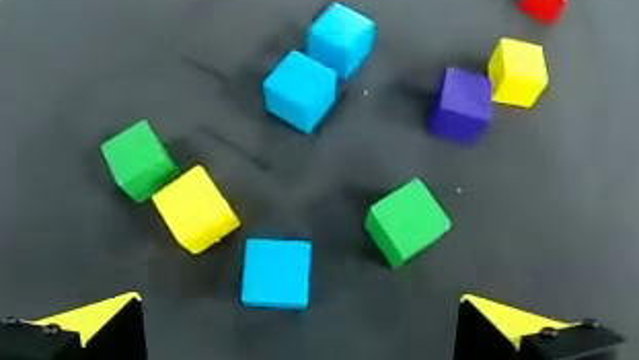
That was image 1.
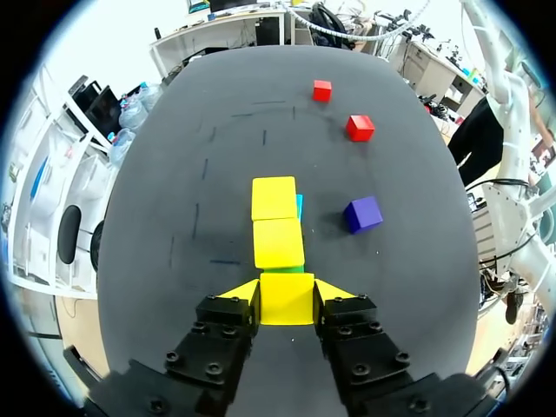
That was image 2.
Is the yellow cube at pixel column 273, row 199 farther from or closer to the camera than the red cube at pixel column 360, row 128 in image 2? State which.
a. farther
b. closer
b
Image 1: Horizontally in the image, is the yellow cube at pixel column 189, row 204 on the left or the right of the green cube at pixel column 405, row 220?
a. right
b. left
b
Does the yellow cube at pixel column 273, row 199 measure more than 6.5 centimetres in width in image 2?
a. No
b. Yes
a
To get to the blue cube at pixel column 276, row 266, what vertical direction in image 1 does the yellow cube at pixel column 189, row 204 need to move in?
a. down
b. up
a
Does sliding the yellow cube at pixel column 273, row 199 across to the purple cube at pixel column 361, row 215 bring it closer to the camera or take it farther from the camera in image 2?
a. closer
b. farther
b
